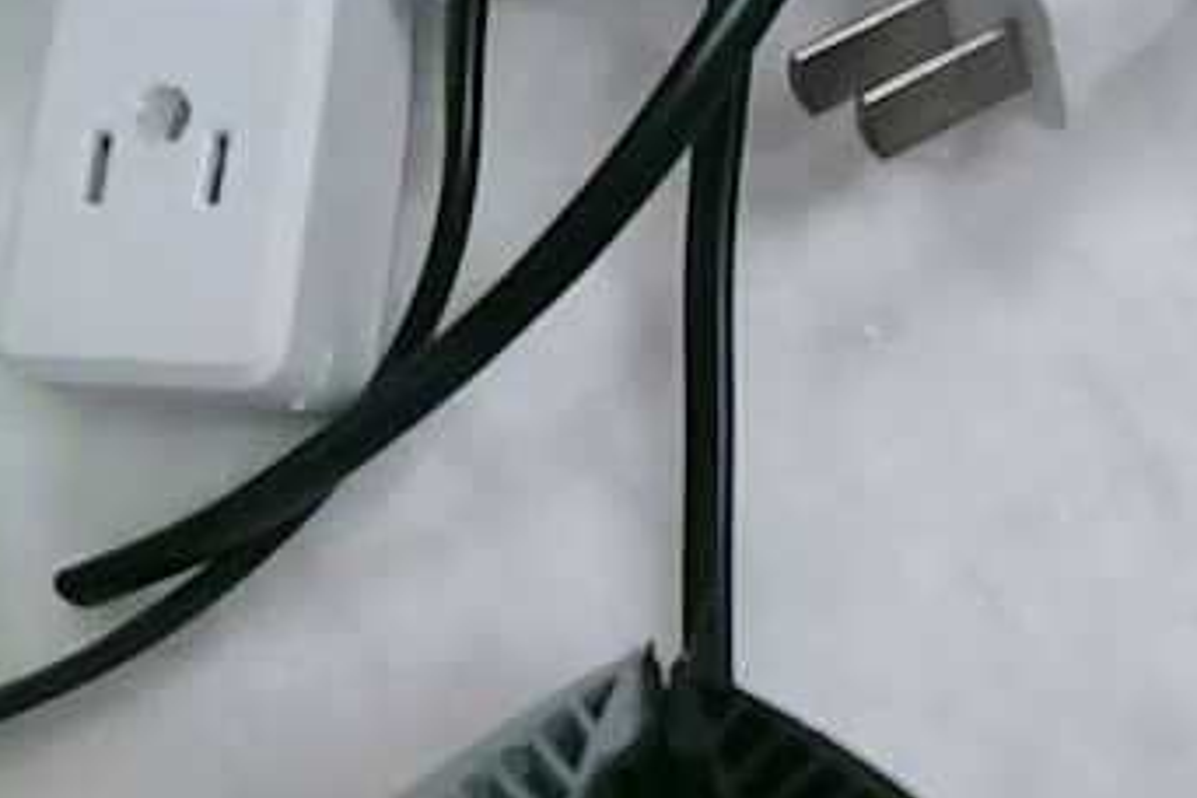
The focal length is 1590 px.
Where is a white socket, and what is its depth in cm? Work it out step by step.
Position in the image: (194, 145)
Endpoints: (43, 83), (404, 131)
Apparent size = √((404 − 43)² + (131 − 83)²) = 364 px
Physical size ≈ 2.9 cm
Depth = focal length × physical size ÷ apparent size = 1590 × 2.9 ÷ 364 = 12.7 cm
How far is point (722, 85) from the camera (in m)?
0.118
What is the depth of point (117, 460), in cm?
14.2
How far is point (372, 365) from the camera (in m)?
0.134
